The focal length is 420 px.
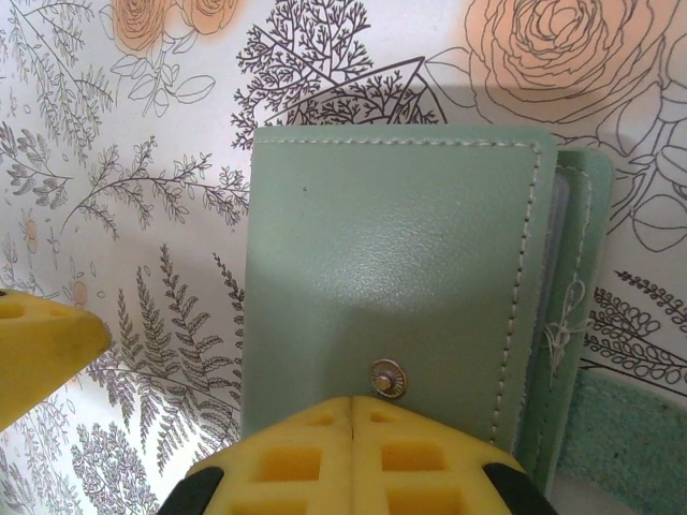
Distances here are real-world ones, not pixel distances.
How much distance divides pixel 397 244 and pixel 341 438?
37 mm

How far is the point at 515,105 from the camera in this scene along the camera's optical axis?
0.278 ft

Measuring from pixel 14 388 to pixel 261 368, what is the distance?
0.310 ft

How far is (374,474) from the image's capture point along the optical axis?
61mm

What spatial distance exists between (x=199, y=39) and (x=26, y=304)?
108mm

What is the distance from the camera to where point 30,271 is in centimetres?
22.4

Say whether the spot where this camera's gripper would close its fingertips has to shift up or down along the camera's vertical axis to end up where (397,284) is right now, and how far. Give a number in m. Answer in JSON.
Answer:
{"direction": "up", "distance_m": 0.030}

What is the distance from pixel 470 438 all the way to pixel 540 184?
0.145 feet

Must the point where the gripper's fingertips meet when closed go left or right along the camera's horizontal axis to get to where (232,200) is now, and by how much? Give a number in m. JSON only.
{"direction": "left", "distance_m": 0.037}

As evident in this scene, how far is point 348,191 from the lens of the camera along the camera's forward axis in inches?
3.37

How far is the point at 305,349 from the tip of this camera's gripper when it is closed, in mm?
18

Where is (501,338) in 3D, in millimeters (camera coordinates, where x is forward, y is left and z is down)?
(74, -28, 14)

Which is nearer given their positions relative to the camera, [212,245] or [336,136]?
[336,136]

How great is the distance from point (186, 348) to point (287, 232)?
0.265 feet

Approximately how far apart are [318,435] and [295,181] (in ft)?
0.170

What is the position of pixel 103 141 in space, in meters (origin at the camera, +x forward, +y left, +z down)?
(0.173, 0.101, -0.048)

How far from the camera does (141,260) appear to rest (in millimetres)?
164

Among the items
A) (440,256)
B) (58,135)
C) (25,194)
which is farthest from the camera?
(25,194)

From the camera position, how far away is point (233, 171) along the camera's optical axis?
0.131m

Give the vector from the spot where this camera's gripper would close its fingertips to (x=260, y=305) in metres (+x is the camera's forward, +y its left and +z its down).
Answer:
(0.013, 0.023, -0.023)

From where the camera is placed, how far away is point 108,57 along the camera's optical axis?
0.547 feet

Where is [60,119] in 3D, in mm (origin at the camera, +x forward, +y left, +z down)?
(193, 133, -64)

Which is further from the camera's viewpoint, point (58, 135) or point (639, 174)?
point (58, 135)

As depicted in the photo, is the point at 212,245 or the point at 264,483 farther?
the point at 212,245

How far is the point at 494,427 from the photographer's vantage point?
2.99 inches

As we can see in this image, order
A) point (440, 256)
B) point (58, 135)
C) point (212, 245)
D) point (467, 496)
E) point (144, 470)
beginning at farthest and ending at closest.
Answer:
point (58, 135), point (144, 470), point (212, 245), point (440, 256), point (467, 496)

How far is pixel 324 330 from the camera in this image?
93mm
